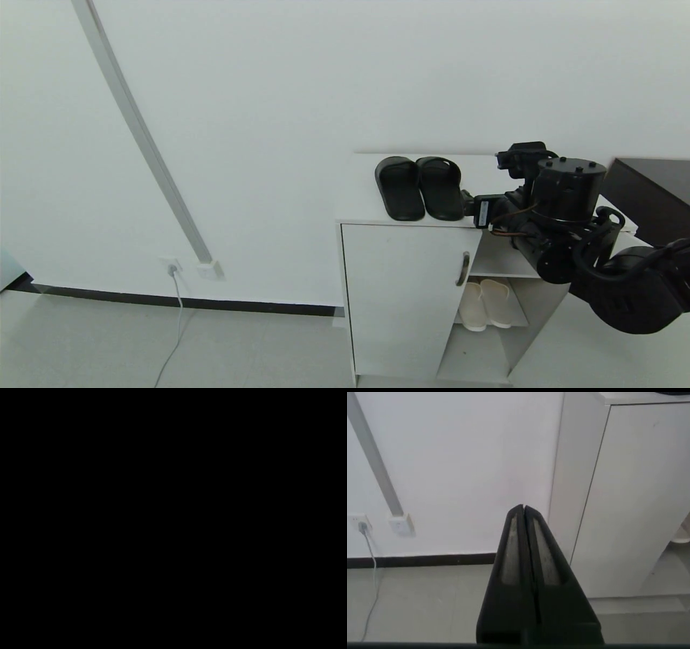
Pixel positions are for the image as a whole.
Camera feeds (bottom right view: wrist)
Q1. depth from camera for the wall socket at (361, 523)
In millimetres, please. Answer in a sentence.
A1. The picture puts the wall socket at (361, 523) at a depth of 793 millimetres.

Q2. Depth check: which is nearer the camera, point (615, 530) or the grey strip at (369, 449)? Answer in a sentence.
A2. Checking point (615, 530) against the grey strip at (369, 449), the one with less depth is point (615, 530).

Q3. Need the closer of point (682, 486) and the pale tiled floor at (420, 606) to the camera. Answer in a sentence.
A3. Looking at point (682, 486) and the pale tiled floor at (420, 606), the camera sits closer to point (682, 486).

